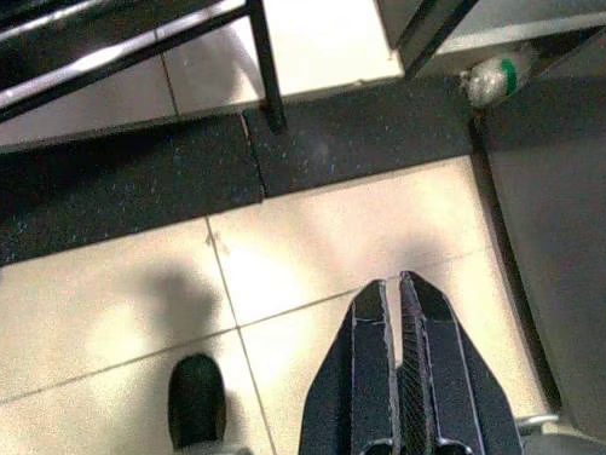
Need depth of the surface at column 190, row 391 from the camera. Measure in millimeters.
616 millimetres
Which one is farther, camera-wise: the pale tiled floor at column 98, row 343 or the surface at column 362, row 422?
the pale tiled floor at column 98, row 343
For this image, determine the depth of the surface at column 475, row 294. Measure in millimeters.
743 millimetres
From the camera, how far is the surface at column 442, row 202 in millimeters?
755 millimetres
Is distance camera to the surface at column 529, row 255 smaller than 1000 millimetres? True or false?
true
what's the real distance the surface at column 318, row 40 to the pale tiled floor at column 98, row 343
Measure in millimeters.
509 millimetres
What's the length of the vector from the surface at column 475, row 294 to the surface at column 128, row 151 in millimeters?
543 millimetres
